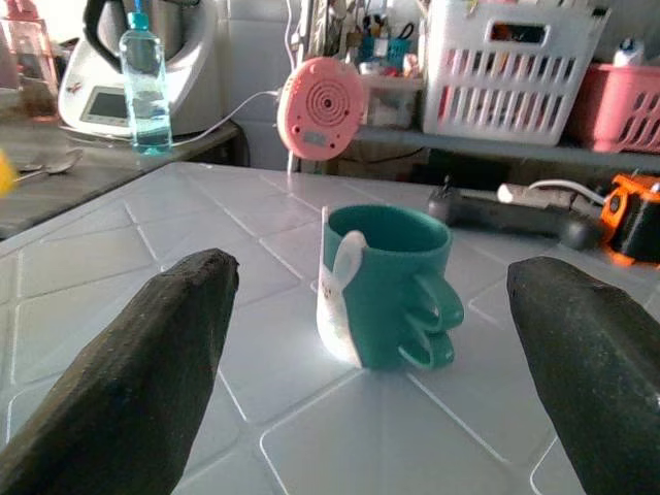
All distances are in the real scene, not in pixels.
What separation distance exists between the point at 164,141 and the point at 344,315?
63.4 centimetres

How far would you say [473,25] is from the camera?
1.954ft

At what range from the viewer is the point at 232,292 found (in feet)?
0.326

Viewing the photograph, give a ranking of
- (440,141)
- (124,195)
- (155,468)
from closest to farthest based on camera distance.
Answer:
(155,468), (124,195), (440,141)

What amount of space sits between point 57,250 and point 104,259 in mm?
54

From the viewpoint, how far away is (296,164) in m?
0.736

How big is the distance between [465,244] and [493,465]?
0.299m

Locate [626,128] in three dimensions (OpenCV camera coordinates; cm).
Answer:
(45.4, -17.3, 64.0)

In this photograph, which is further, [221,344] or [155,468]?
[221,344]

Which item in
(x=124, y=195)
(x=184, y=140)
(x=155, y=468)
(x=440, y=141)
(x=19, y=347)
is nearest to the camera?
(x=155, y=468)

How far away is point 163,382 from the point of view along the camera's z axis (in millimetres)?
64

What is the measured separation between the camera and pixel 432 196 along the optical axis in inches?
20.69

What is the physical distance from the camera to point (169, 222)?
1.611 ft

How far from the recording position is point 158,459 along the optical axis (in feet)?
0.211

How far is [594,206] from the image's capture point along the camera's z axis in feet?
1.937

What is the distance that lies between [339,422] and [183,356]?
0.191 meters

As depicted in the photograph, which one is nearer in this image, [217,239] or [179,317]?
[179,317]

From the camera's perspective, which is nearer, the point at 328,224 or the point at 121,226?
the point at 328,224

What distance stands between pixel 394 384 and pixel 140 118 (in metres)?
0.673

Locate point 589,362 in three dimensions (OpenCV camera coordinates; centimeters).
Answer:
(4.4, 2.0, 7.0)

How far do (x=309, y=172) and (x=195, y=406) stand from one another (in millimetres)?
693

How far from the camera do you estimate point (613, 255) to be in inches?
19.29

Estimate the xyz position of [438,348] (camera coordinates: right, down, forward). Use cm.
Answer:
(5.9, 5.8, 22.7)
